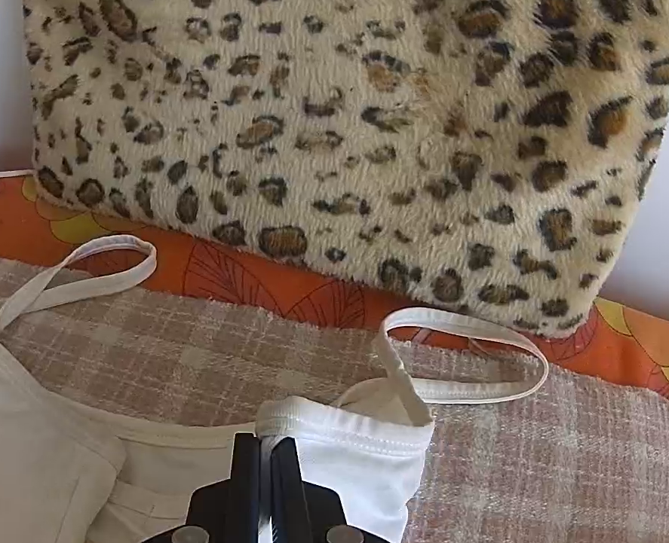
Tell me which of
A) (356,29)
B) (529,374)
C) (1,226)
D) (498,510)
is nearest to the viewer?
(498,510)

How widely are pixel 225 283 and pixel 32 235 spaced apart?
0.467 feet

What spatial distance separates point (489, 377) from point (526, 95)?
0.13 metres

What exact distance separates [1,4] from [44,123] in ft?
0.51

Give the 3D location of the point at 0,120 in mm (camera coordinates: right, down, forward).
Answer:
(-314, -160, 352)

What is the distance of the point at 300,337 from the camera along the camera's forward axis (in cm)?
22.1

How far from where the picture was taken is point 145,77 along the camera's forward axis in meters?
0.22

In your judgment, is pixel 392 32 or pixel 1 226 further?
pixel 1 226

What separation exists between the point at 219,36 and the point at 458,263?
0.16 m

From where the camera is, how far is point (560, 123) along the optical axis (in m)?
0.18

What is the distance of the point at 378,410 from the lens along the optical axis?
7.06 inches

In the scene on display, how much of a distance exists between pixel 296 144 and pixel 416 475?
0.16 m

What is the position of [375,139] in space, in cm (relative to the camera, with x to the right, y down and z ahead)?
(2.0, -6.2, 21.5)

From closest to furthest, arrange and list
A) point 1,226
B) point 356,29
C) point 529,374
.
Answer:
point 356,29, point 529,374, point 1,226

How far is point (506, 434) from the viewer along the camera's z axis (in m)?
0.20

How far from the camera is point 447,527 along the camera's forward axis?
6.54 inches

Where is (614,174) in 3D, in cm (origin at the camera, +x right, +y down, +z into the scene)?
(13.2, -4.8, 18.7)

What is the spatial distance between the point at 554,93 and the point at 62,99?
261 millimetres

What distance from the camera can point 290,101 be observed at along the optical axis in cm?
21.4

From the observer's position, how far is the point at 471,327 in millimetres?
233

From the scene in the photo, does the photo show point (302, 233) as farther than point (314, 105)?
Yes

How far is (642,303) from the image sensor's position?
1.034 ft

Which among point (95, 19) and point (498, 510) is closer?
point (498, 510)
